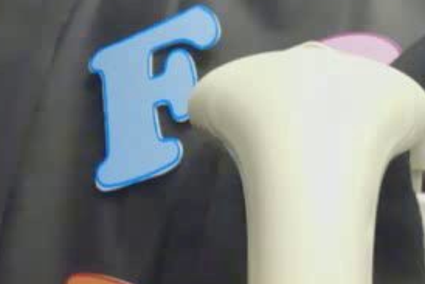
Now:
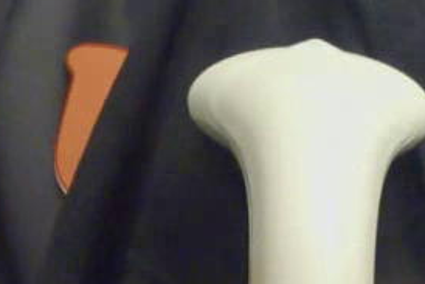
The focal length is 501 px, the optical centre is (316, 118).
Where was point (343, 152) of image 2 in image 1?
moved
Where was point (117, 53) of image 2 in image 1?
out of view
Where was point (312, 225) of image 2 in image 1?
moved
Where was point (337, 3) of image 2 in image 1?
out of view
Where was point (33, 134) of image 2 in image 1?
out of view
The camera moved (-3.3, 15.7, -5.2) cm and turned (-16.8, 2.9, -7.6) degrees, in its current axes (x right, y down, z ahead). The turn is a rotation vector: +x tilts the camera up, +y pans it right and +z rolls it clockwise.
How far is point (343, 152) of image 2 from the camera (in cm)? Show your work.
In image 1: it moved, so can't triangulate
Depth by eye ≈ 13.8 cm
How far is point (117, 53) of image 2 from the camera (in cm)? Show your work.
In image 1: out of view, so can't triangulate
Depth by eye ≈ 72.8 cm
